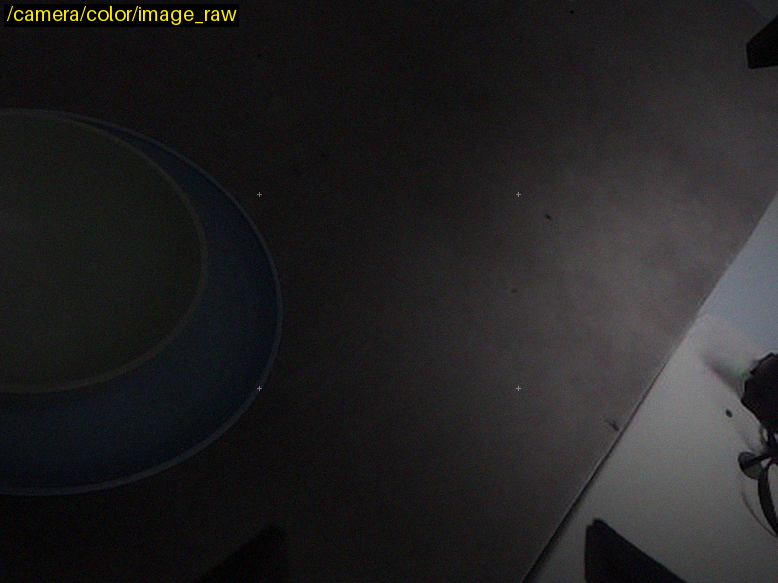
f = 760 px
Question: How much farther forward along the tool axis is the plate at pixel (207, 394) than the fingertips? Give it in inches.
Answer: 7.6 inches

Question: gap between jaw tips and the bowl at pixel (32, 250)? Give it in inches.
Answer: 11.1 inches

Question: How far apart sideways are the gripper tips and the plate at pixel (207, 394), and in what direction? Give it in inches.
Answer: 3.9 inches left

